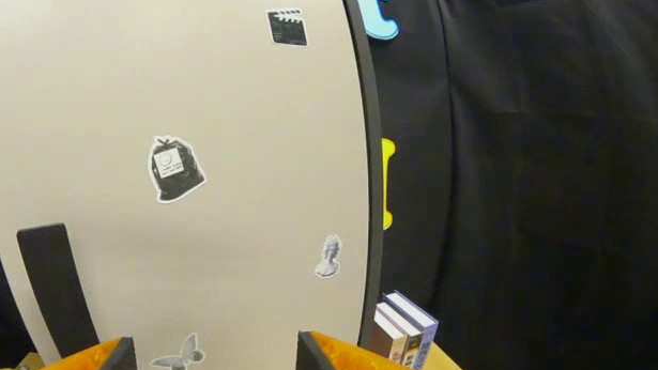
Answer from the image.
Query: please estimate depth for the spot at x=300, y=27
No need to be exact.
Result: around 12 inches
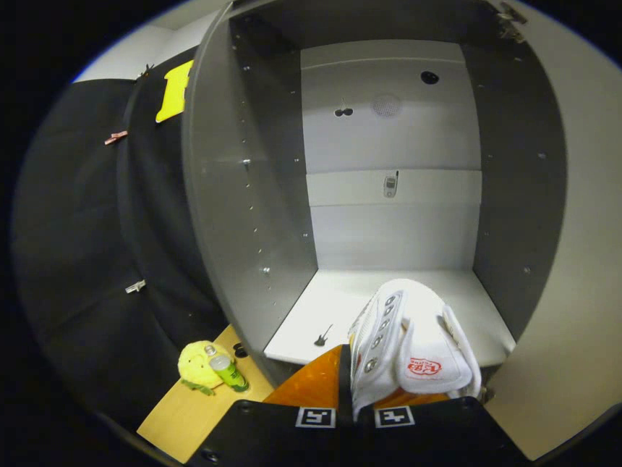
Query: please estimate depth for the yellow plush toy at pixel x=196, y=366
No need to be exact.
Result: around 18 inches
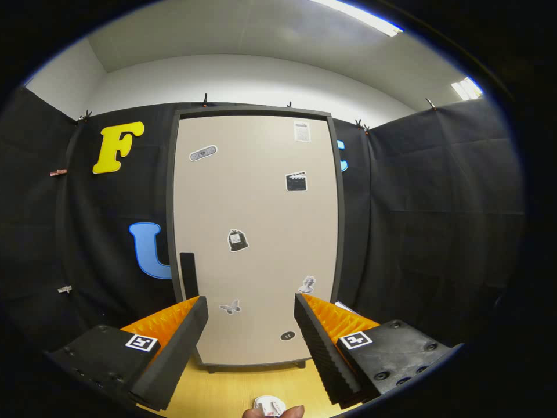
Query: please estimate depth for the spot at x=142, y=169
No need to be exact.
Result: around 28 inches
